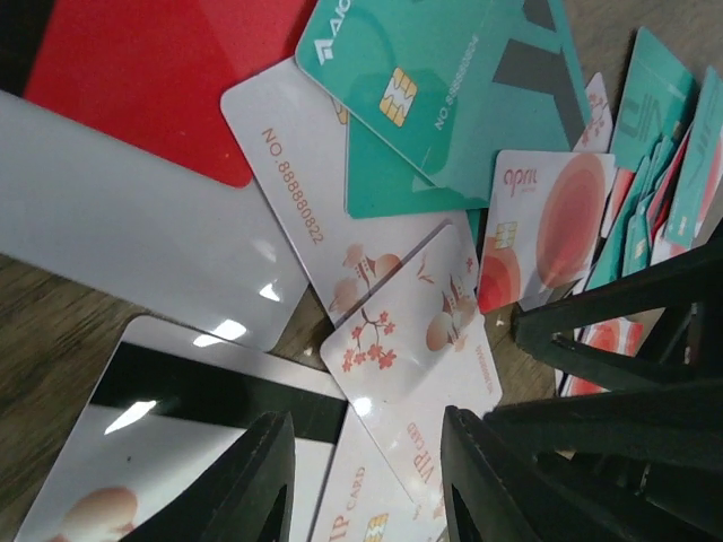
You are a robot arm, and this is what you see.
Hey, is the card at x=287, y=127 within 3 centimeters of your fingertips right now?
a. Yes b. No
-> b
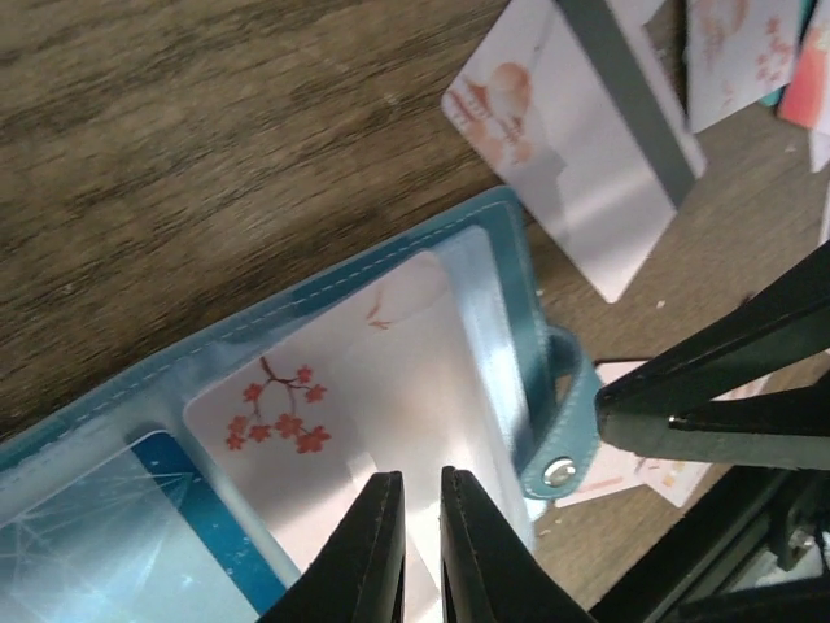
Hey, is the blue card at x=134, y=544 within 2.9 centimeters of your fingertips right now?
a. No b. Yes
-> a
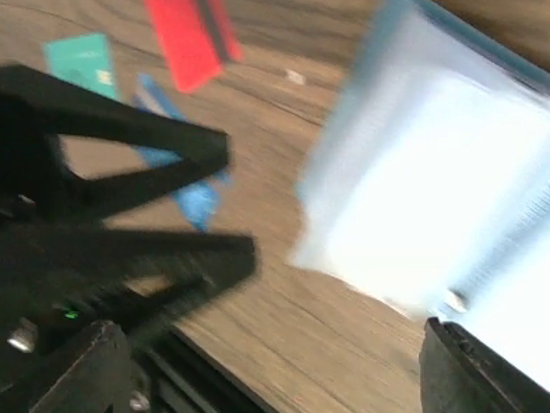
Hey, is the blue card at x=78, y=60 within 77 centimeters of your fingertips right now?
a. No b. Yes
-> b
